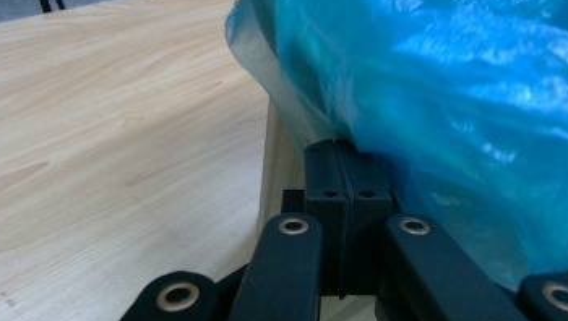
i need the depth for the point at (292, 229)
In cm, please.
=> The estimated depth of the point at (292, 229) from the camera is 7.4 centimeters.
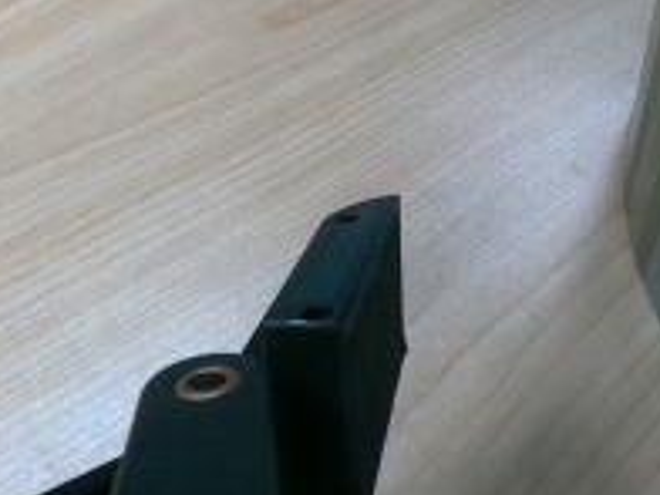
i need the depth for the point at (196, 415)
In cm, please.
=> The estimated depth of the point at (196, 415) from the camera is 7.1 centimeters.
